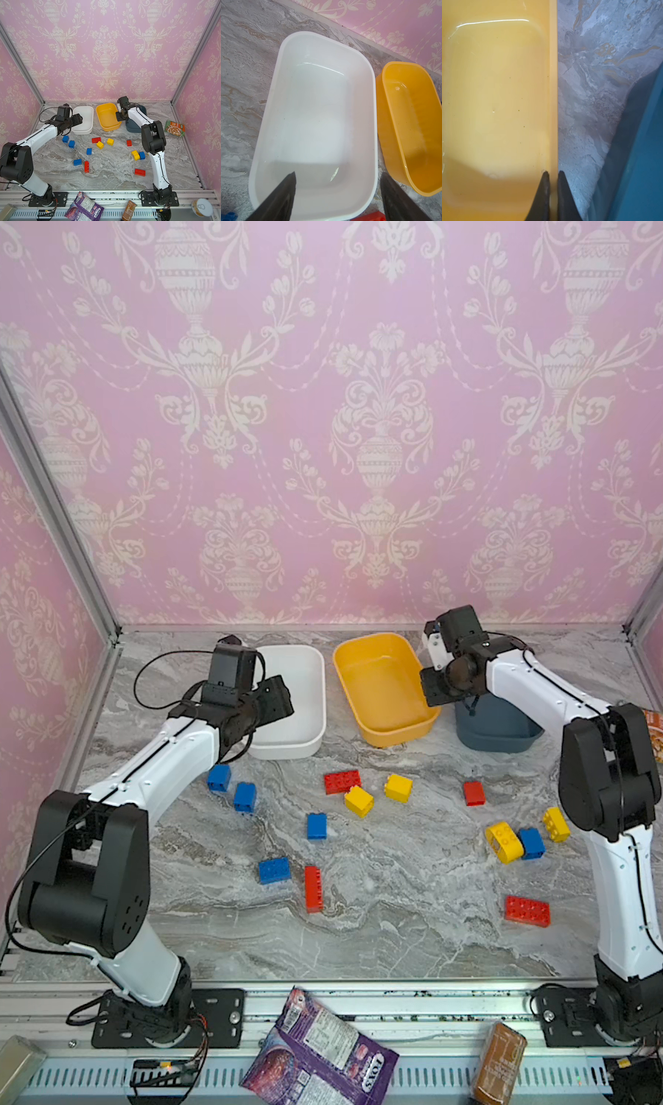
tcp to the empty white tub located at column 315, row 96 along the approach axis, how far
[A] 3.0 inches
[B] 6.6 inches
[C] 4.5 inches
[B]
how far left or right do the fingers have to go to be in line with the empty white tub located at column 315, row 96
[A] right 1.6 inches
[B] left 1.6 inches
[B]
